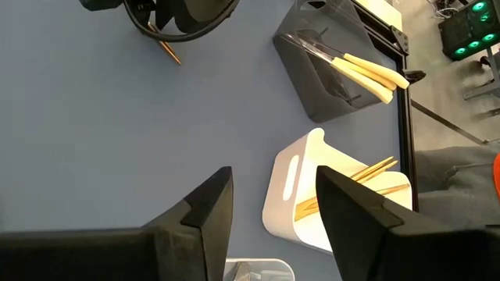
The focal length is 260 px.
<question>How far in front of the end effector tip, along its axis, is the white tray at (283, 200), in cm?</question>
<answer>Approximately 15.8 centimeters.</answer>
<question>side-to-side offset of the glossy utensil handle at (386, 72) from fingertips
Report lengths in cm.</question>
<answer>I'd say 20.5 centimeters to the right.</answer>
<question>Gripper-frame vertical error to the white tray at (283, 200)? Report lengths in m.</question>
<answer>Move 0.115 meters down.</answer>
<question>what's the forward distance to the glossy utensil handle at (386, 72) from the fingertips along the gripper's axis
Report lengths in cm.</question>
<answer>Roughly 31.7 centimeters ahead of the tips.</answer>
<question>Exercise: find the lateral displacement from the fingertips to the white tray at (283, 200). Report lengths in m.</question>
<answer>About 0.029 meters to the right.</answer>
